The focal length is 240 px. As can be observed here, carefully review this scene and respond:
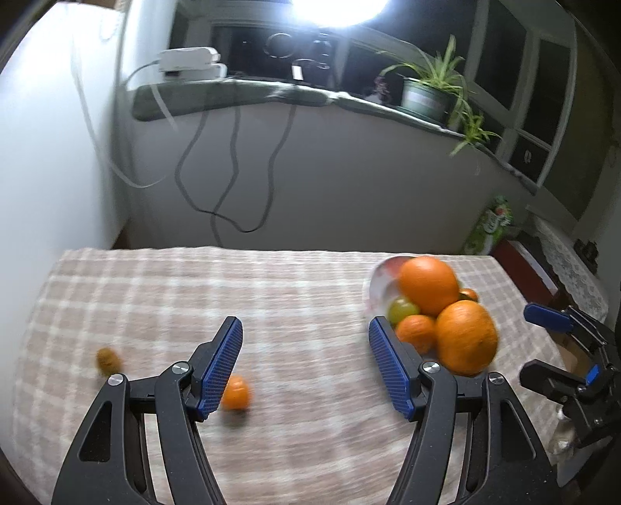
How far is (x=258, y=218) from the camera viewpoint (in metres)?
0.582

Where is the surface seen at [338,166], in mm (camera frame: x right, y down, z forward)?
(77, -215, 534)

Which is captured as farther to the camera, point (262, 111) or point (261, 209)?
point (261, 209)

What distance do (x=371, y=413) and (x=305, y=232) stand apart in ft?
1.721

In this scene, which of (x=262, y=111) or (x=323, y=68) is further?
(x=323, y=68)

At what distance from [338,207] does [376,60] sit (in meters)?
0.499

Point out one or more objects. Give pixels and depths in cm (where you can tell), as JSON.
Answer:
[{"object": "table", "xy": [194, 280], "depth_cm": 24.2}, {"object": "small tangerine", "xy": [236, 393], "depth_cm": 14.9}, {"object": "small brownish fruit", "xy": [108, 360]}, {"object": "green carton", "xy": [490, 227], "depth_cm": 72.4}]

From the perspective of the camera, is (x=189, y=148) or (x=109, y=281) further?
(x=189, y=148)

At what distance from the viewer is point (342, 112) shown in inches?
17.48

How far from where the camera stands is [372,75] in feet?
1.851

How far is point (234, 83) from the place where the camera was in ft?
1.190

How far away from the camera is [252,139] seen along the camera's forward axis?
43.8 centimetres

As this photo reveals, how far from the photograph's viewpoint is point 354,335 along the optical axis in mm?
230

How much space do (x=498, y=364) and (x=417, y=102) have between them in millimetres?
647

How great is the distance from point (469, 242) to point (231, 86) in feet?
3.264

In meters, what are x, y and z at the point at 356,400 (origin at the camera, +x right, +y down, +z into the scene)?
(0.044, 0.124, 0.178)

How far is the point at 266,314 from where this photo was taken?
231mm

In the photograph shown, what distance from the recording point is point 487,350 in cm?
15.5
